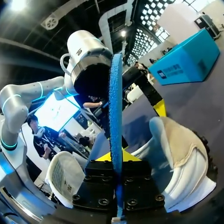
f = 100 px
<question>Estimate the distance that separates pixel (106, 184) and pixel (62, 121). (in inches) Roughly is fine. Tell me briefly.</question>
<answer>Going straight from pixel (106, 184) to pixel (62, 121) covers 77 inches.</answer>
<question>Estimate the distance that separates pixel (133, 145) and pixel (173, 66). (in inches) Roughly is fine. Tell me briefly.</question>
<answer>Going straight from pixel (133, 145) to pixel (173, 66) covers 14 inches.</answer>
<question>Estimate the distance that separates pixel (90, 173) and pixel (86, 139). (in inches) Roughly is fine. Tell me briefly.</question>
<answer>Going straight from pixel (90, 173) to pixel (86, 139) covers 153 inches.</answer>
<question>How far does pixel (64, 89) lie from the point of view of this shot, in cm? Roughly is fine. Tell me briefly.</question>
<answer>In this image, the depth of pixel (64, 89) is roughly 56 centimeters.</answer>
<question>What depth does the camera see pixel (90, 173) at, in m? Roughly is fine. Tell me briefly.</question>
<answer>From where the picture was taken, pixel (90, 173) is about 0.07 meters away.</answer>
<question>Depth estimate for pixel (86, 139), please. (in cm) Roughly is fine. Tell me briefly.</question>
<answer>The distance from the camera to pixel (86, 139) is 370 centimeters.</answer>
